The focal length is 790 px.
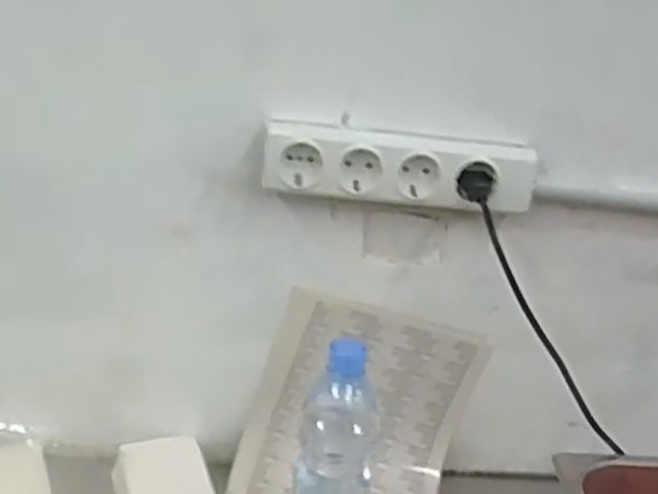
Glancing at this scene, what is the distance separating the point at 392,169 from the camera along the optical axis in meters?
0.661

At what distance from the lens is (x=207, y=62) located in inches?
31.56

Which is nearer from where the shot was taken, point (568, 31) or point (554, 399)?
point (568, 31)

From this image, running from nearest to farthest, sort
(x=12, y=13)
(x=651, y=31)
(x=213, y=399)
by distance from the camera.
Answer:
1. (x=651, y=31)
2. (x=12, y=13)
3. (x=213, y=399)

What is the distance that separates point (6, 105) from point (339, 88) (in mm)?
319

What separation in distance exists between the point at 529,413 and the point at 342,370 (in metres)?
0.290

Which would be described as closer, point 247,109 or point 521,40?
point 521,40

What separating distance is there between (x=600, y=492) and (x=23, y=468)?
21.87 inches

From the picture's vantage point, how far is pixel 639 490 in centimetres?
71.8

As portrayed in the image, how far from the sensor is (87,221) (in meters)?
0.820

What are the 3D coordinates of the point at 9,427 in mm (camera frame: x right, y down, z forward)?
(-320, 181, 814)

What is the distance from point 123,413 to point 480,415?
14.68 inches

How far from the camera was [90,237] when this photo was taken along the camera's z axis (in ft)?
2.700

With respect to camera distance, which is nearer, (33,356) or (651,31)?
(651,31)

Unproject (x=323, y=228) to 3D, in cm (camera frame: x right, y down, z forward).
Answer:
(-0.5, -1.7, 73.2)

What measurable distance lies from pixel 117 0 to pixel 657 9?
495mm

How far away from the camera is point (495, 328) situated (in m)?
0.783

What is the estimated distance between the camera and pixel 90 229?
32.34 inches

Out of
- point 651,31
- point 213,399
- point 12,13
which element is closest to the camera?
point 651,31

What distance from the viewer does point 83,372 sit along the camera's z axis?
830mm

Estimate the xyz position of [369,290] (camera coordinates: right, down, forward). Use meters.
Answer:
(0.039, 0.042, 0.763)

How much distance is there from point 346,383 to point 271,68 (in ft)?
1.126

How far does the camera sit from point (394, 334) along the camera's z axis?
30.86 inches
